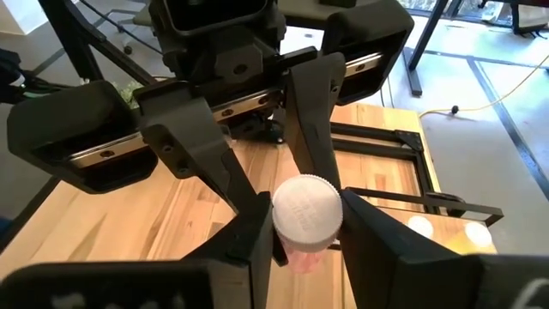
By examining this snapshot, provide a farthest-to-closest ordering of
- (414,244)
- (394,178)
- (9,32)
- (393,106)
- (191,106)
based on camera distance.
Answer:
(9,32), (393,106), (394,178), (191,106), (414,244)

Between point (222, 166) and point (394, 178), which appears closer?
point (222, 166)

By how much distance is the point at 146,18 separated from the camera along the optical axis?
85.9cm

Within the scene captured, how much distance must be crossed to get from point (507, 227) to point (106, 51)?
1967mm

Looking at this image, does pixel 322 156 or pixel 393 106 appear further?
pixel 393 106

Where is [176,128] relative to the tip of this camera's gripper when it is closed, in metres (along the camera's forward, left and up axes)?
(0.006, 0.054, 0.029)

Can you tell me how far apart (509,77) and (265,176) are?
9.695 ft

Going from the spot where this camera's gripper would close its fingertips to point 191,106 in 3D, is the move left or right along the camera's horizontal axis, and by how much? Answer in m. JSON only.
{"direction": "left", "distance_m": 0.048}

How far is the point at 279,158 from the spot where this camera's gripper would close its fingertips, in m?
0.506

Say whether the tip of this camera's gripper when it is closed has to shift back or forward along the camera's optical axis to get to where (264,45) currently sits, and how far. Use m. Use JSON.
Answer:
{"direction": "forward", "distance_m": 0.027}

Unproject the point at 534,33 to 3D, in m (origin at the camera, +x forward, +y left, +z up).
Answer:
(3.131, -2.892, 1.372)

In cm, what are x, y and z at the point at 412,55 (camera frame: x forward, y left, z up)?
(248.7, -118.9, 89.4)

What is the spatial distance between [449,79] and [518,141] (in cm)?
75.3

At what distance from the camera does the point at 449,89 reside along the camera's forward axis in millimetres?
2321

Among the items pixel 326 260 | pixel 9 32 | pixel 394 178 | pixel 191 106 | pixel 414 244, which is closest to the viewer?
pixel 414 244

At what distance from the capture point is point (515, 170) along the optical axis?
179.1 centimetres

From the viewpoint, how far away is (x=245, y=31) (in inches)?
5.10

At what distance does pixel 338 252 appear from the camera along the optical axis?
0.484 meters

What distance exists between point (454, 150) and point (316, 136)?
6.882ft

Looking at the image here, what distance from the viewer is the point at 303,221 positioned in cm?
9.5

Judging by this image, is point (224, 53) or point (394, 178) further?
point (394, 178)

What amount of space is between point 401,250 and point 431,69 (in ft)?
9.488

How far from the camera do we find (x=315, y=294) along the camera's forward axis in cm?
43.7

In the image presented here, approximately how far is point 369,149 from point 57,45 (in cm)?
283.7

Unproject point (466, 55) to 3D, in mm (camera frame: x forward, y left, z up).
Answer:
(2709, -1832, 978)

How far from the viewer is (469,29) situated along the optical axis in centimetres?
308.6

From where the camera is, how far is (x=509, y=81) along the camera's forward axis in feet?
8.078
